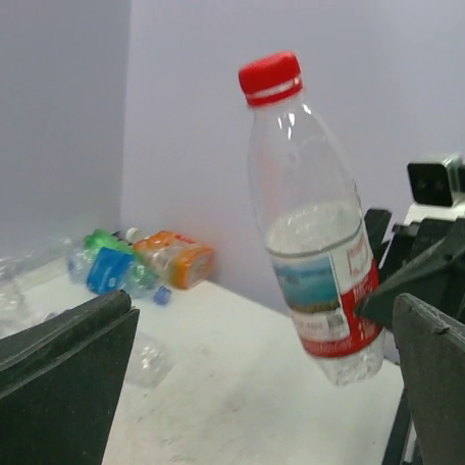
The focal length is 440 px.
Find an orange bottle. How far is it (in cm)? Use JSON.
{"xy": [181, 259], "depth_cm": 86.2}
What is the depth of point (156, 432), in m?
0.587
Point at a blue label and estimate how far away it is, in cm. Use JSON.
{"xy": [111, 264], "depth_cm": 81.1}
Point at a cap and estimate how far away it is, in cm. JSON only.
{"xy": [270, 82], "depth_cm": 23.8}
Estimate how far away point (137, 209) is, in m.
1.009
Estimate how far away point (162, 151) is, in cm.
92.5
